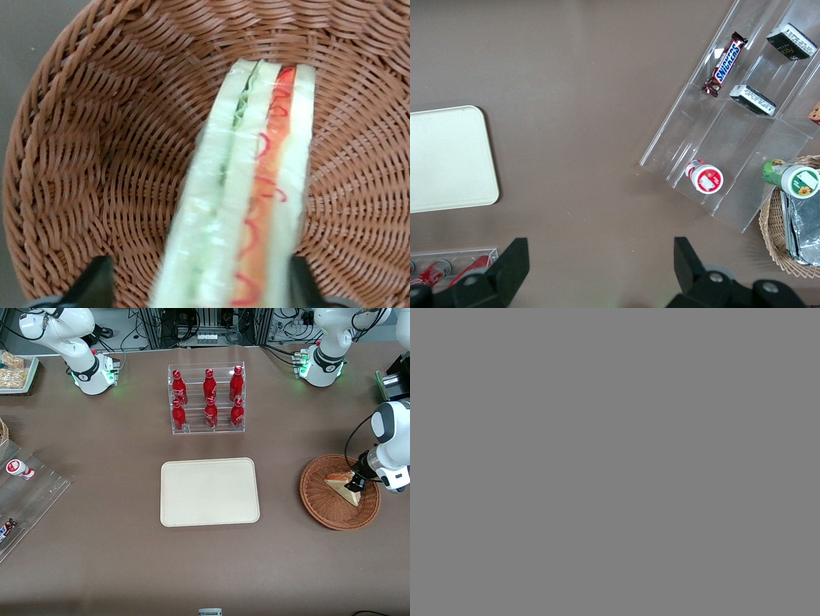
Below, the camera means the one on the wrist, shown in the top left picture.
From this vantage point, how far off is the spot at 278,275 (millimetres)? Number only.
144
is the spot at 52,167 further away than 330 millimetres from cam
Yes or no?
No
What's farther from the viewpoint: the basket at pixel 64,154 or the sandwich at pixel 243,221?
basket
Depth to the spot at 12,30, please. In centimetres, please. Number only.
24.0
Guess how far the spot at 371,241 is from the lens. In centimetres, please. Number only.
24.0
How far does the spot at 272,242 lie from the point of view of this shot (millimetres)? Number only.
150
